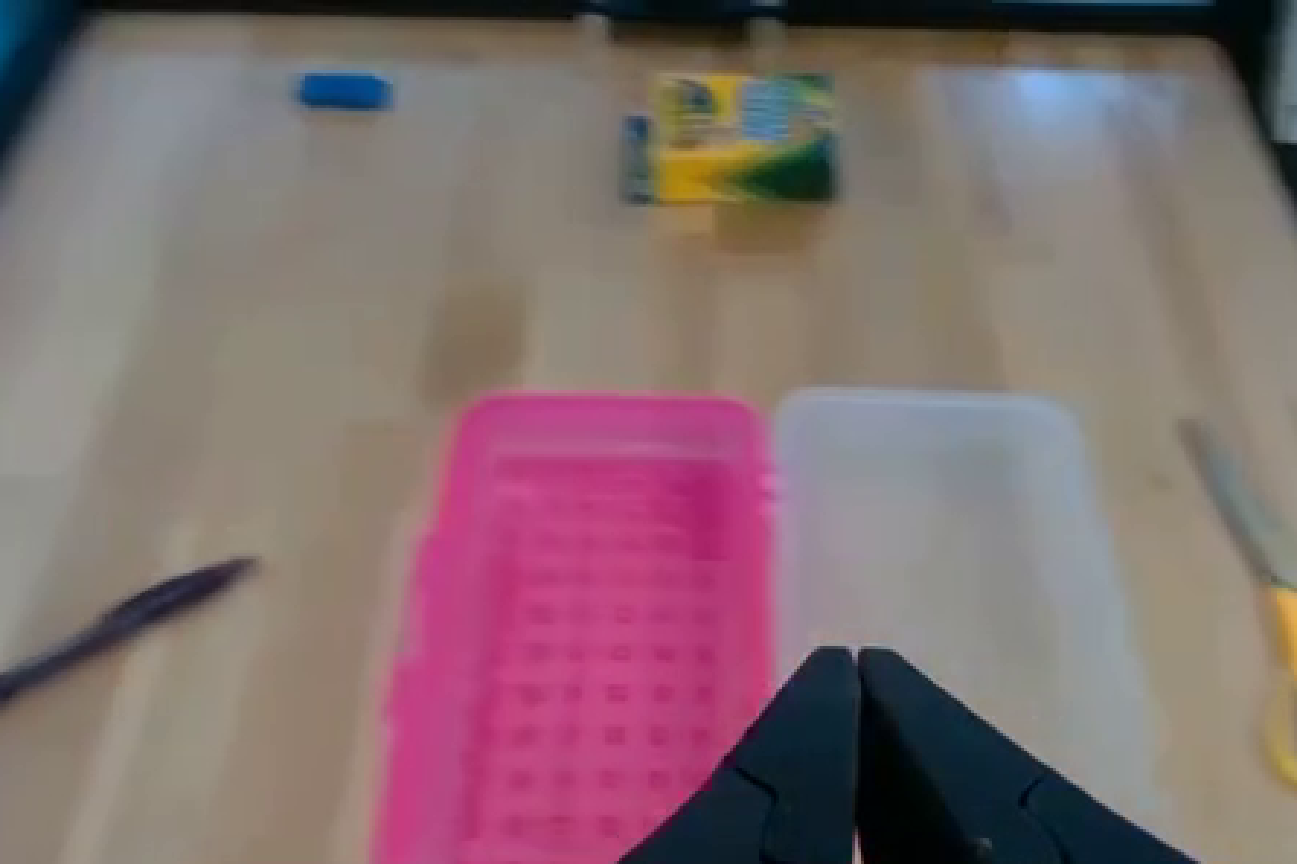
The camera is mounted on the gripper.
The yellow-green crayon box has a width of 9.7cm.
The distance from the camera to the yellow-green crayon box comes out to 49.9cm.
